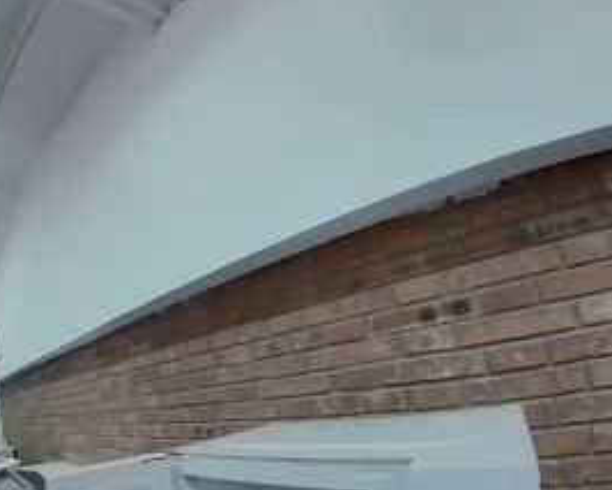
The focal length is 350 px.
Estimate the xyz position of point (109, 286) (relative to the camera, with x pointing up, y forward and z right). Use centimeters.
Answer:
(-13.3, 126.5, -78.7)

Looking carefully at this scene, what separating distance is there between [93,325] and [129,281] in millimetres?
354

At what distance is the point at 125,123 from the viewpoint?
1.47m

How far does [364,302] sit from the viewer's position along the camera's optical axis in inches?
33.01

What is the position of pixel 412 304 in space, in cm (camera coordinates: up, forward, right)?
(-12.6, 77.9, 24.3)

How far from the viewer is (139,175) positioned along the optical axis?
129.4 cm

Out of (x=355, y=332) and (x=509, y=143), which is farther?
(x=355, y=332)

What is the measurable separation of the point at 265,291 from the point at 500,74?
0.77 meters

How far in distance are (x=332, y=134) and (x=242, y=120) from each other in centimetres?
31.7

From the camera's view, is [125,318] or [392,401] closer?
[392,401]

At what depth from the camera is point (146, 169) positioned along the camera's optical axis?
1.27 m

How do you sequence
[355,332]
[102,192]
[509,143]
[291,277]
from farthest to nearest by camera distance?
[102,192]
[291,277]
[355,332]
[509,143]

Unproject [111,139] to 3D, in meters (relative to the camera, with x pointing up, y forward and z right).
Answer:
(0.543, 1.524, -0.878)

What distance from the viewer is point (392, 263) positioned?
0.83 meters

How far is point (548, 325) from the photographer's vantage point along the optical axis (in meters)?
0.63

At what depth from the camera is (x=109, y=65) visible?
1794mm

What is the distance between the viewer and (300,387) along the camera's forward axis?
2.836 ft

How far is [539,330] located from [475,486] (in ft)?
1.81

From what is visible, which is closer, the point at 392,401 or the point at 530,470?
the point at 530,470

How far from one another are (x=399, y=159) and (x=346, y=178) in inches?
4.69

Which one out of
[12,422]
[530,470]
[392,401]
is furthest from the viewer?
[12,422]

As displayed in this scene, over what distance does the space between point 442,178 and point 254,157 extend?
494 millimetres

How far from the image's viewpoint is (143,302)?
110.6cm
